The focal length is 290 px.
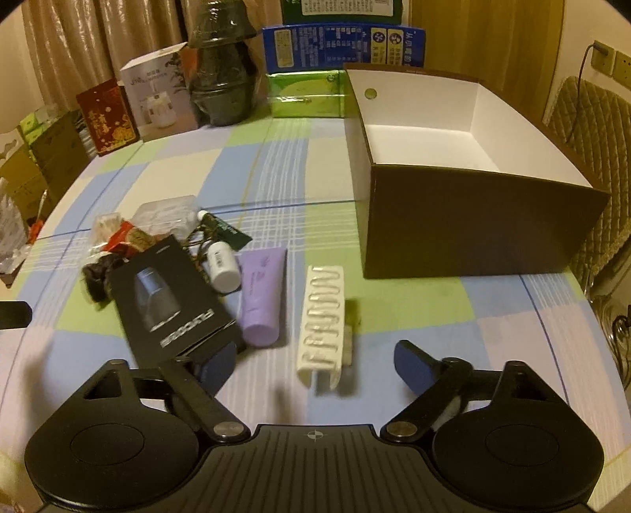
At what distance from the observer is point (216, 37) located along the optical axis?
0.355 meters

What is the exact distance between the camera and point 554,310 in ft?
0.729

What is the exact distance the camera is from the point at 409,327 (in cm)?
23.1

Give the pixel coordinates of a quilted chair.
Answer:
(592, 130)

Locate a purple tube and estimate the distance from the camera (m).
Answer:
(262,298), 0.225 m

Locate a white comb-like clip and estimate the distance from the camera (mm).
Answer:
(322, 326), 189 mm

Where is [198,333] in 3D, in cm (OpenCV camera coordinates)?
(-7.8, 4.0, 18.6)

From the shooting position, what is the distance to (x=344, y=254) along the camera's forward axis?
0.943 feet

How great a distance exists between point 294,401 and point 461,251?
0.596 feet

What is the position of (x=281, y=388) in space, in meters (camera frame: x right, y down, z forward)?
(-0.024, 0.084, 0.204)

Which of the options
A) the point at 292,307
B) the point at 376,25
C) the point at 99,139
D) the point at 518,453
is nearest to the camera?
the point at 518,453

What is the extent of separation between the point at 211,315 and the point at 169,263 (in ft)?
0.239

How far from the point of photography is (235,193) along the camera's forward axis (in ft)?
1.187

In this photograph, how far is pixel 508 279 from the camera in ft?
0.826

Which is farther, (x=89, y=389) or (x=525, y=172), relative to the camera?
(x=525, y=172)

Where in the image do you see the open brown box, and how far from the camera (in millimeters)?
[465,178], 173 millimeters

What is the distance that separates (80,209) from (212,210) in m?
0.284

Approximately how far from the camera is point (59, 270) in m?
0.300

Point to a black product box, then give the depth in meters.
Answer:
(174, 300), 0.205 meters

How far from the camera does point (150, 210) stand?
0.321 metres

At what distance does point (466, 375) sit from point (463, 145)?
1.554 feet

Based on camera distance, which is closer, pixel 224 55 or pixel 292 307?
pixel 292 307

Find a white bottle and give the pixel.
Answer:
(223, 266)
